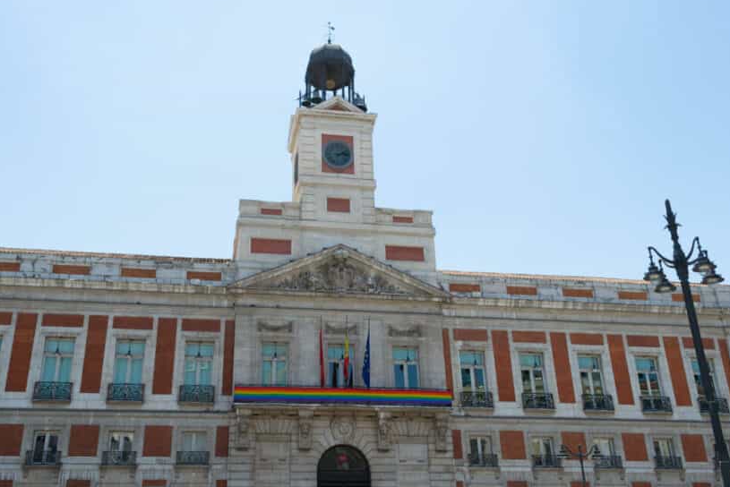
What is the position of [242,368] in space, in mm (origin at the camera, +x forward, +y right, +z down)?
(29738, -4808, 4892)

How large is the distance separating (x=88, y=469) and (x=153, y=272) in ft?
26.4

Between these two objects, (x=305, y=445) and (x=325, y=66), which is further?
(x=325, y=66)

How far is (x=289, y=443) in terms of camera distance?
1147 inches

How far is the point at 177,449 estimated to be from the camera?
2844 cm

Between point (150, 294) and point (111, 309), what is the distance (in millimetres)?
1636

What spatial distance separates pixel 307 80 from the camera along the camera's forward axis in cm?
3790

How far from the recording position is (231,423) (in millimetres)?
28998

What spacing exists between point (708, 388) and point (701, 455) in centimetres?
1760

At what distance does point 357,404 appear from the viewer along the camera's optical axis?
96.7ft

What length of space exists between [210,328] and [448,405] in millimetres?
9917

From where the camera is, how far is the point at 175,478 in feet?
92.1

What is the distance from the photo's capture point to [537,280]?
113 feet

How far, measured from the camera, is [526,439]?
31458 millimetres

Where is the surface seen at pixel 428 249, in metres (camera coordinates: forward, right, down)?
(33.87, 2.80, 0.25)

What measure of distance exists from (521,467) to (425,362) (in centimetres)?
561

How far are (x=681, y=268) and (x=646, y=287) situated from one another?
18.6 metres

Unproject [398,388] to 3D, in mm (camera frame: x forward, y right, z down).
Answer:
(30581, 1311, 5762)

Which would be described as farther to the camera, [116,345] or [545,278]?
[545,278]

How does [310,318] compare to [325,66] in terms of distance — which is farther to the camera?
[325,66]

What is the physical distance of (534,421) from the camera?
31.7 meters
